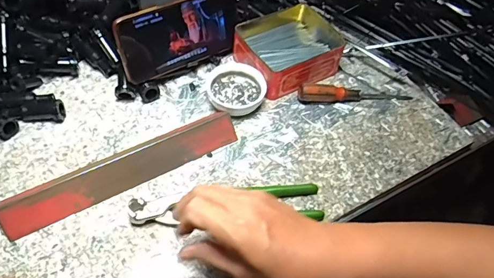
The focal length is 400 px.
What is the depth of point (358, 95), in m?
0.504
